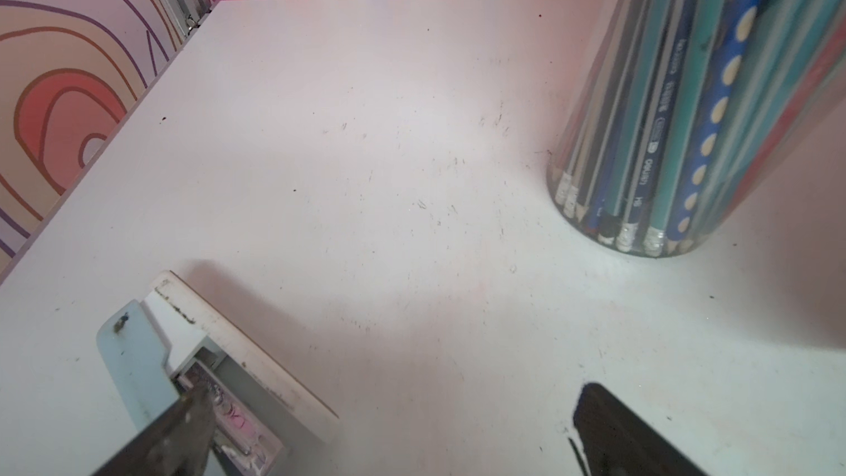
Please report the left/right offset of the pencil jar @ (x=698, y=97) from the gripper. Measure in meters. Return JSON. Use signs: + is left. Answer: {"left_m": -0.103}
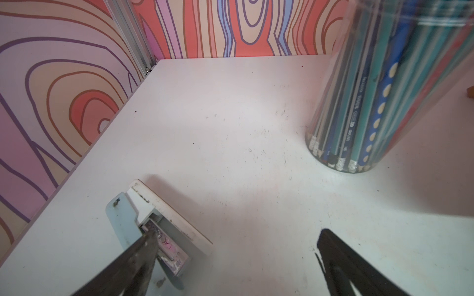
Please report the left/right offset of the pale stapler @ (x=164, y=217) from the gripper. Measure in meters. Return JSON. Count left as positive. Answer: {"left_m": 0.064}
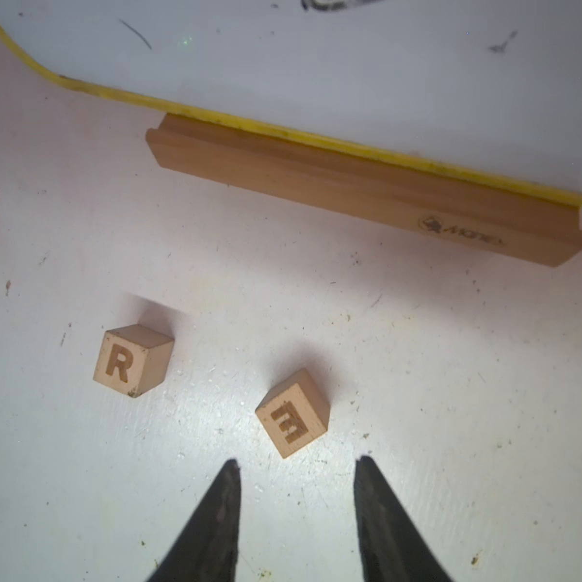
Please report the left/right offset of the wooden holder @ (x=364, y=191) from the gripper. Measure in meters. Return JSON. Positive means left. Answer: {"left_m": -0.026}
